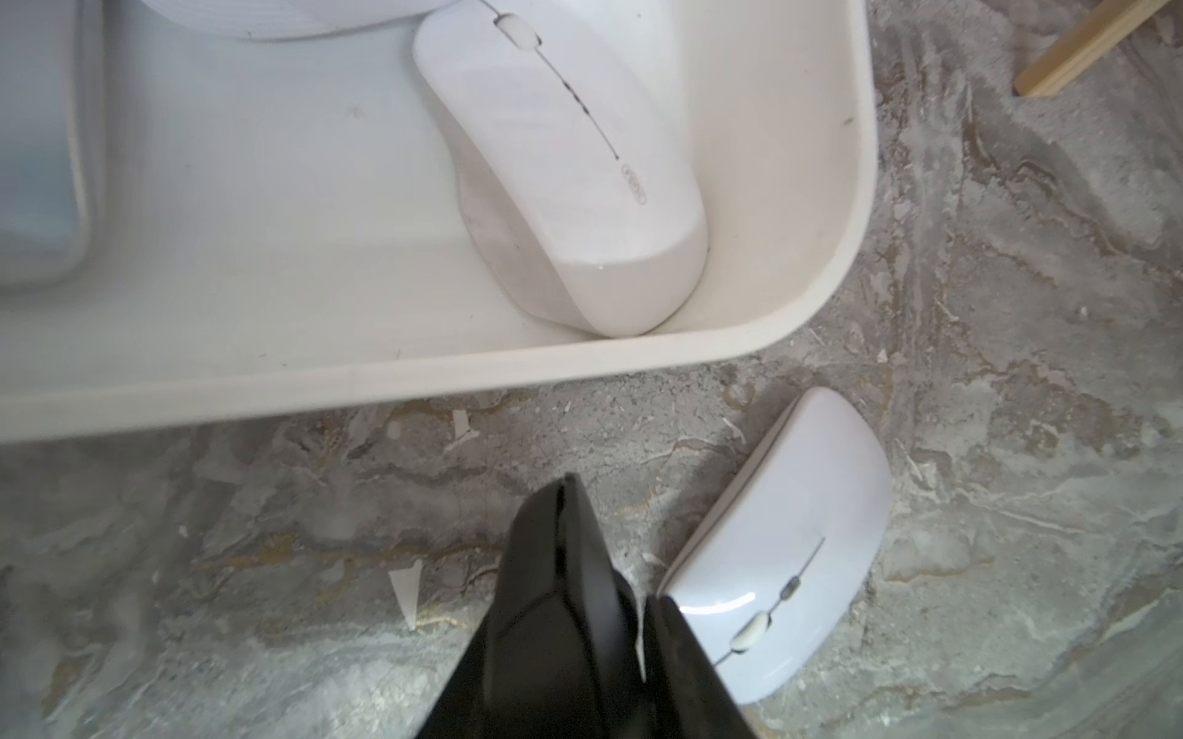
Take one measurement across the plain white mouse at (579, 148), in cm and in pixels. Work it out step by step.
True span ≈ 6.4 cm
Endpoints: (463, 216), (656, 105)
Span in pixels = √((656 − 463)² + (216 − 105)²) = 223 px
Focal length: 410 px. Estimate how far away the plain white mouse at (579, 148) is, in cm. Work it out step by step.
Distance from the camera = focal length × true span ÷ span in pixels = 410 × 6.4 ÷ 223 = 11.8 cm
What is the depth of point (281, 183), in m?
0.12
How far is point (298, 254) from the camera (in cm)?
11.7
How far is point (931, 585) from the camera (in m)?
0.18
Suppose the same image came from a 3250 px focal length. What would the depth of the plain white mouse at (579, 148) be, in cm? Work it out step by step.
Distance from the camera = focal length × true span ÷ span in pixels = 3250 × 6.4 ÷ 223 = 93.3 cm
